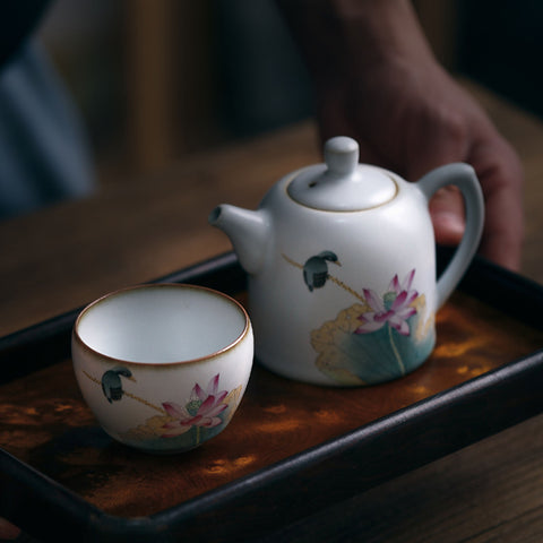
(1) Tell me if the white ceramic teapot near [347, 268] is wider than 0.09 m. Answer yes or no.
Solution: Yes
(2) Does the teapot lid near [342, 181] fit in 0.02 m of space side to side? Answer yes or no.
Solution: No
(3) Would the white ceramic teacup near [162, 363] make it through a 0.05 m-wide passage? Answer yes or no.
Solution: No
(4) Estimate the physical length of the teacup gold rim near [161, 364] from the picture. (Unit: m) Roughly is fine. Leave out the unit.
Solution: 0.07
